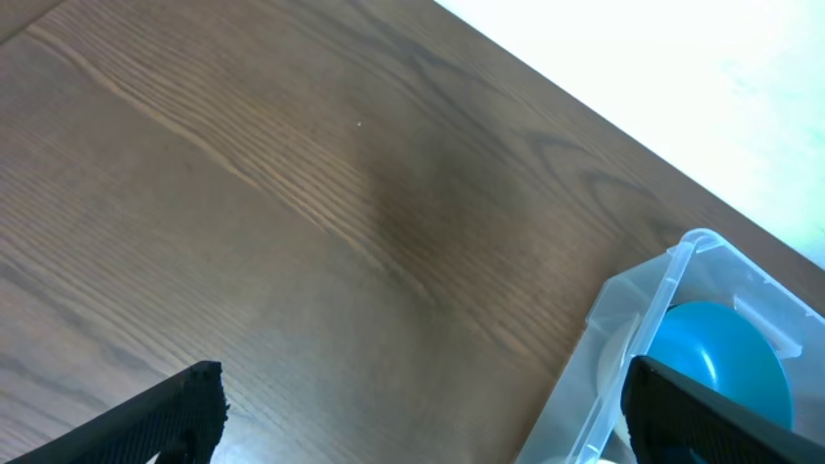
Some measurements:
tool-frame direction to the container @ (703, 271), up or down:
Down.
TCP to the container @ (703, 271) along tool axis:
0.278 m.
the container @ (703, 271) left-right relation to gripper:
Right.
